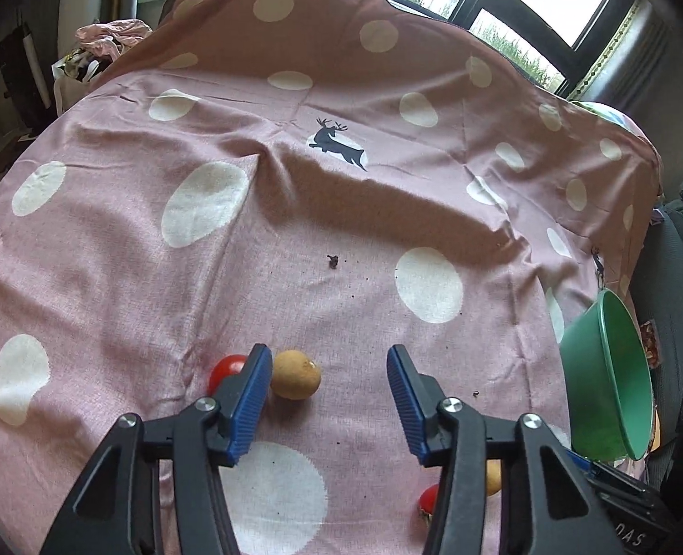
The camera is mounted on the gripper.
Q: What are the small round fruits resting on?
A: They are resting on a wrinkled pink cloth with pale spots.
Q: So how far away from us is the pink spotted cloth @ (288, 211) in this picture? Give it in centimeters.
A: 19.8
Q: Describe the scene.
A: A gripper with blue-tipped fingers reaches over a pink cloth with pale spots, where small red and tan round fruits lie. A green container stands on the right. A window is visible at the top right.
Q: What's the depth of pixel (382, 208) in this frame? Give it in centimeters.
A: 22.0
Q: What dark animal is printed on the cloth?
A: A leaping deer with antlers
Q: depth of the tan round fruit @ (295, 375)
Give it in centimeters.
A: 12.8
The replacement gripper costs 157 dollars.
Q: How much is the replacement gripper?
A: 157 dollars
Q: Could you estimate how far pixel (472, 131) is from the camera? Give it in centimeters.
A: 38.0
